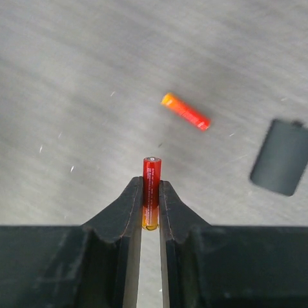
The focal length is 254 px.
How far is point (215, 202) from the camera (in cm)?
22.1
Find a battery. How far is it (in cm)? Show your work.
Pixel: (152, 168)
Edge pixels: (149, 230), (152, 157)
Size in the image = √((152 - 149)² + (230 - 157)²) = 73 px
Physical size ≈ 4.0 cm
Depth = focal length · physical size / size in the image = 254 · 4.0 / 73 = 13.9 cm
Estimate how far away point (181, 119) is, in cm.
21.3
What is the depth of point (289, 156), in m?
0.20
